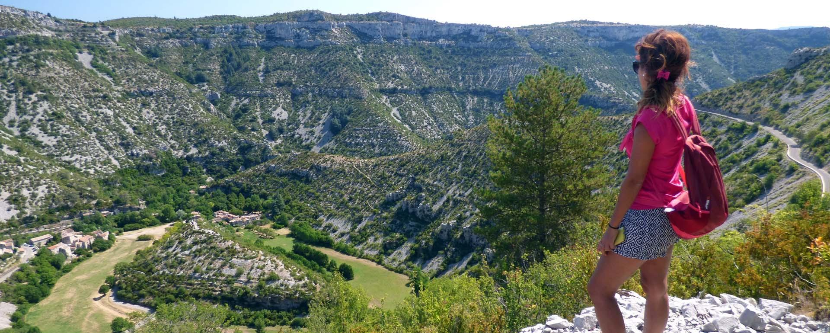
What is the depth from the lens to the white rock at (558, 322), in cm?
470.3
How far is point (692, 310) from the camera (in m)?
4.281
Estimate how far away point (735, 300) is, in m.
4.504
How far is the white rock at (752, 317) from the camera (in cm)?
381.6
